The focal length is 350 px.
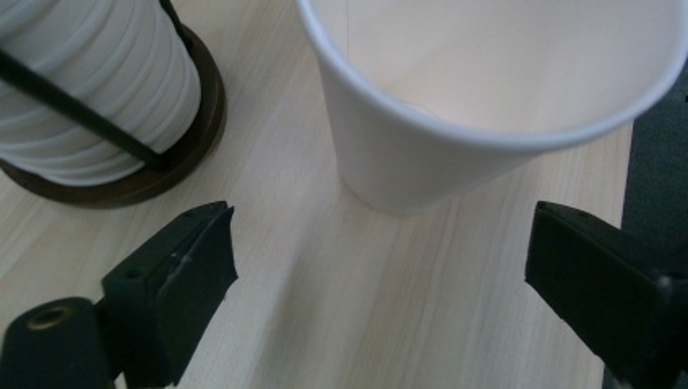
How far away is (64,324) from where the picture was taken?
0.184ft

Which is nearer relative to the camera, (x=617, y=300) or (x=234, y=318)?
(x=617, y=300)

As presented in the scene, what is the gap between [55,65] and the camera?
3.84 inches

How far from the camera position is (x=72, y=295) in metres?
0.15

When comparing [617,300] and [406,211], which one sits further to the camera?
[406,211]

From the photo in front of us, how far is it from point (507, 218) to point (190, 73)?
168 millimetres

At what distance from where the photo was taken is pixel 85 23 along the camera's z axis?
0.10 meters

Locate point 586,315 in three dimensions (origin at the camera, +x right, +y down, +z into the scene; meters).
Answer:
(0.050, 0.025, 0.072)

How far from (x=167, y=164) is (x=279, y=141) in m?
0.05

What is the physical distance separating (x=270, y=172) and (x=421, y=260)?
0.09m

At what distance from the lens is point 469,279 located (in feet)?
0.55

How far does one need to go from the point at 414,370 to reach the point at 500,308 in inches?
1.94

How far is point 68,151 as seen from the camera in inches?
5.03

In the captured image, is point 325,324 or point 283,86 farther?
point 283,86

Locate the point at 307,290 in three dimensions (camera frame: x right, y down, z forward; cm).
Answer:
(-1.7, 4.4, 16.2)

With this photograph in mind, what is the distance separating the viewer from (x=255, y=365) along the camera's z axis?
0.15 metres

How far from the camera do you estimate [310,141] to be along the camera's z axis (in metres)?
0.18

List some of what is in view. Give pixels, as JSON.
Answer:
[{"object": "cup", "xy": [455, 122]}]
